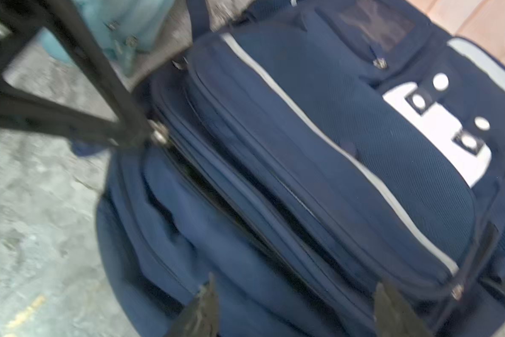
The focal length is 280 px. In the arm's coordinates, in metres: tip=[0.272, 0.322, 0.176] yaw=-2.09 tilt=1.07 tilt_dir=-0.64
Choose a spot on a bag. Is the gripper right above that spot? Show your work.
Bag: pixel (347, 147)
Where the gripper would land: (260, 311)
Error right in the picture ≈ 0.056 m
Error up in the picture ≈ 0.096 m
Picture right, in the arm's axes = (cos(yaw), sin(yaw)) = (cos(-2.09), sin(-2.09)) = (-0.496, -0.868)
Picture up, in the arm's axes = (-sin(yaw), cos(yaw)) = (0.868, -0.496)
Move = error right × picture right + error up × picture up = 0.056 × (-0.496, -0.868) + 0.096 × (0.868, -0.496) = (0.056, -0.096) m
Goal = tip + move = (0.272, 0.322) + (0.056, -0.096) = (0.328, 0.226) m
Length of the move = √(0.056² + (-0.096)²) = 0.111 m
Lined up (within 0.02 m)? 0.111 ≥ 0.02, so no
